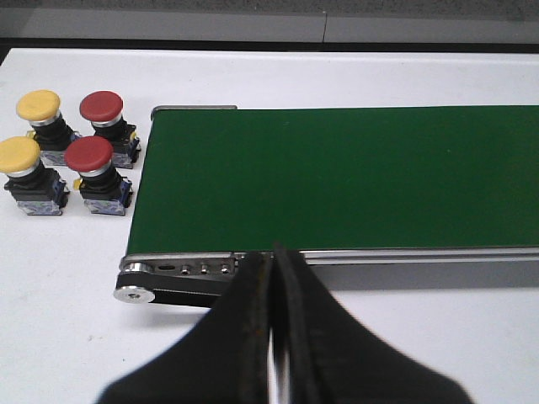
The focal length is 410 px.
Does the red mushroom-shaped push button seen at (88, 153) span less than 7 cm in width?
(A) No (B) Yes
(B)
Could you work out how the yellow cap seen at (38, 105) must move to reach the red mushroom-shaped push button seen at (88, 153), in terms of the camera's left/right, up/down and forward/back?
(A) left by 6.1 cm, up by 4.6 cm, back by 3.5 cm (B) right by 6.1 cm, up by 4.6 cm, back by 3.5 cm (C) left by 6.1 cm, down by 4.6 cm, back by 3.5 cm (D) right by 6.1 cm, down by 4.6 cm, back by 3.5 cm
(D)
